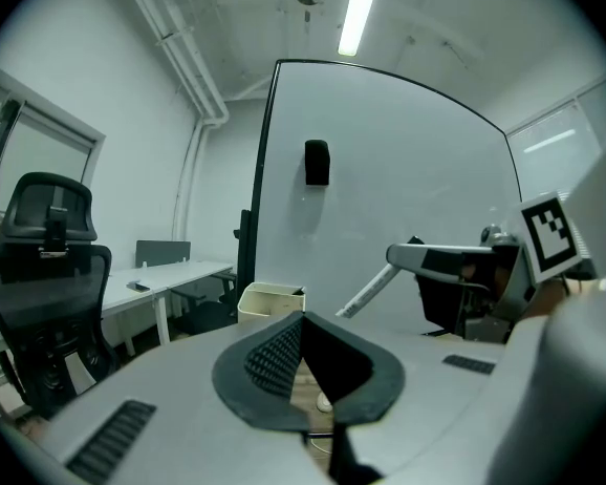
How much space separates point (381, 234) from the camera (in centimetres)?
35.3

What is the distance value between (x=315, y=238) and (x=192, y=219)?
2210mm

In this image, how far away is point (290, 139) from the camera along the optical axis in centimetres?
35.4

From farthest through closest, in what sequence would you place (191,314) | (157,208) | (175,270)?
(157,208) > (175,270) > (191,314)

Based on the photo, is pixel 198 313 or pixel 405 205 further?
pixel 198 313

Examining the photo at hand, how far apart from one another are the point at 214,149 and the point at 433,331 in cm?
277.8

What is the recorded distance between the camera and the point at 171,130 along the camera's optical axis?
1272mm

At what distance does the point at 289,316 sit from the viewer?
10.0 centimetres

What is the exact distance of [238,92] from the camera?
167.7 centimetres

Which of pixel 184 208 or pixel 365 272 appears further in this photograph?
pixel 184 208

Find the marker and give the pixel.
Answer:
[367,291]

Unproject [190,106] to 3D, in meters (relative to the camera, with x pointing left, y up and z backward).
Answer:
(1.507, 1.801, -1.413)

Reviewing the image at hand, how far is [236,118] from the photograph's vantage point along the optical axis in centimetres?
187.7

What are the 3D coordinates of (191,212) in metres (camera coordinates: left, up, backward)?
(1.525, 0.397, -1.870)

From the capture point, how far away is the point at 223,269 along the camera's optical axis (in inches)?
66.04

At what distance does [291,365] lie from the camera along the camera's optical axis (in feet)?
0.289

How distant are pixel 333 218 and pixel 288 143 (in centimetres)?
22.2

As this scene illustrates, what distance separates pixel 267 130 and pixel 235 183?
5.920 ft
